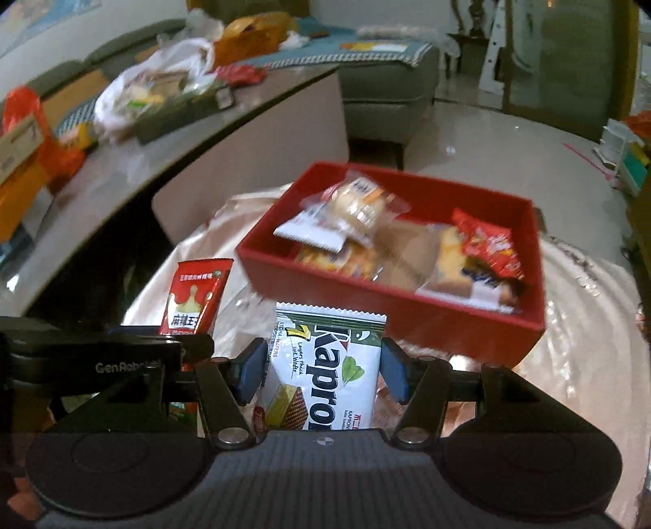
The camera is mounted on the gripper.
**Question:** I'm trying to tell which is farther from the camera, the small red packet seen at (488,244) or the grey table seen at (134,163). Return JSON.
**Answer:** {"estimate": "grey table"}

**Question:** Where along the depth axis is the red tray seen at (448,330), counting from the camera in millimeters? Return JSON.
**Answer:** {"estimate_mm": 230}

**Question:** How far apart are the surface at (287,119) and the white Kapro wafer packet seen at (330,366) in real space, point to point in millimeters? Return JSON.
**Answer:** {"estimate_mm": 535}

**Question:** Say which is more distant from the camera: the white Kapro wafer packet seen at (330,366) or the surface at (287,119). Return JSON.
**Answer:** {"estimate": "surface at (287,119)"}

